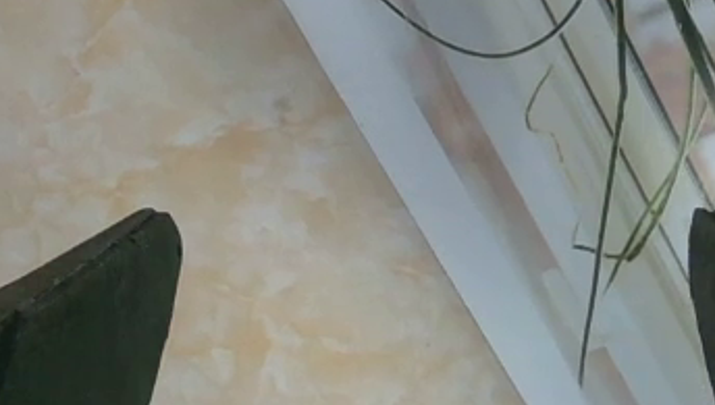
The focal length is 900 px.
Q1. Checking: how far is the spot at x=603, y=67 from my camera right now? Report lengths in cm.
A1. 21.2

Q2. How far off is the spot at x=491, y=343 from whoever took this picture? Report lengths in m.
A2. 0.254

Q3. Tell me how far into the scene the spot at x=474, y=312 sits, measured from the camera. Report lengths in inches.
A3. 9.9

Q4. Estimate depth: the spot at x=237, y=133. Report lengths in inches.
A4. 9.8

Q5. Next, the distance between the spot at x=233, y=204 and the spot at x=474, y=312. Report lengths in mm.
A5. 74

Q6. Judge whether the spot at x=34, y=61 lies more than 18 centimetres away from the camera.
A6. Yes.

